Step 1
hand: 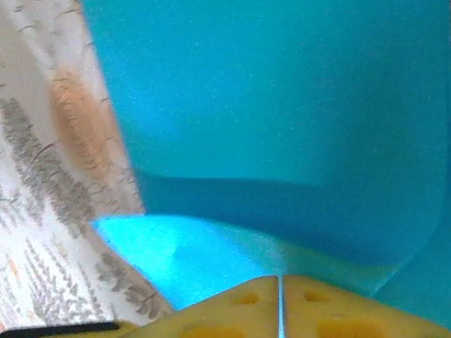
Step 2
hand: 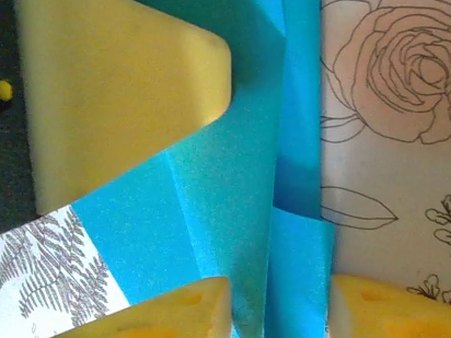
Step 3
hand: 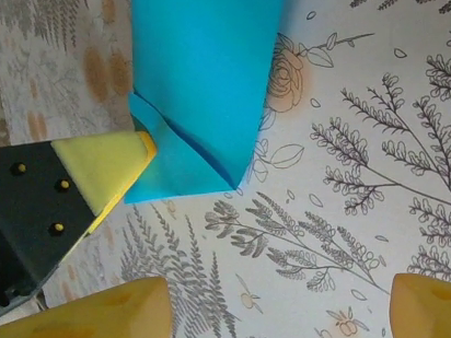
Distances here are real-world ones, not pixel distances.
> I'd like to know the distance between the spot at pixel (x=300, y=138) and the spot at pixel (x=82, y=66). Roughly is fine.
9 in.
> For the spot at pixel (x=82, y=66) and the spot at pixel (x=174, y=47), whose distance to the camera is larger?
The spot at pixel (x=82, y=66).
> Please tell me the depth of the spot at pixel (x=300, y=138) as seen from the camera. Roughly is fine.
6 in.
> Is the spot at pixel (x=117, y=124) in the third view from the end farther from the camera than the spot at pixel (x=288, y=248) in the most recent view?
No.
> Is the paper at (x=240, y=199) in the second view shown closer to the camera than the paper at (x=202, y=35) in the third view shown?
Yes.
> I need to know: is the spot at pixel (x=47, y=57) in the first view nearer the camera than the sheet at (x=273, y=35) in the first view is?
No.
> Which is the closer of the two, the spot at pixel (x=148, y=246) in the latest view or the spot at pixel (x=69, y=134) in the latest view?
The spot at pixel (x=148, y=246) in the latest view.
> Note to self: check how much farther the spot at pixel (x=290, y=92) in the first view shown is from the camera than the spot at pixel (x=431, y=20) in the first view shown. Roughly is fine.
1 in.
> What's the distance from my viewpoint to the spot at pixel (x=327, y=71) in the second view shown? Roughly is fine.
3 in.
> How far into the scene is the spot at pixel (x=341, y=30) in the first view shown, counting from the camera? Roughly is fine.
3 in.
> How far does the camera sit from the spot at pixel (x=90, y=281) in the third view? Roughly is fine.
18 in.
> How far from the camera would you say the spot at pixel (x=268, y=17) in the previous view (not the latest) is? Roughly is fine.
3 in.
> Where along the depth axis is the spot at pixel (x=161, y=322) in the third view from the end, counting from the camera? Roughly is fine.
3 in.
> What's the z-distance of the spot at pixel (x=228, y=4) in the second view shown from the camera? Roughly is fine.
3 in.
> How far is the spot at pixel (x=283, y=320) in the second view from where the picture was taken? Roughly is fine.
4 in.
